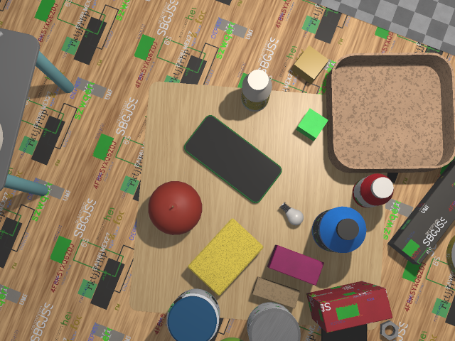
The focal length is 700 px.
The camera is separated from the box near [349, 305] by 93.6 centimetres.
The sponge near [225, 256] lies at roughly 107.9 centimetres from the camera.
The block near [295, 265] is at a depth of 105.2 centimetres.
